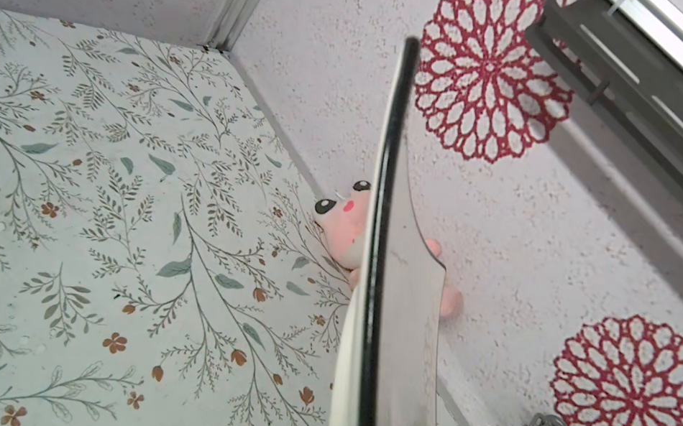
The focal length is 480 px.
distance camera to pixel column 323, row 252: 61.6 cm.
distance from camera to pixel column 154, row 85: 61.9 cm.
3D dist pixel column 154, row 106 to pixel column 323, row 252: 26.7 cm.
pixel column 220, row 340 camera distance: 44.9 cm.
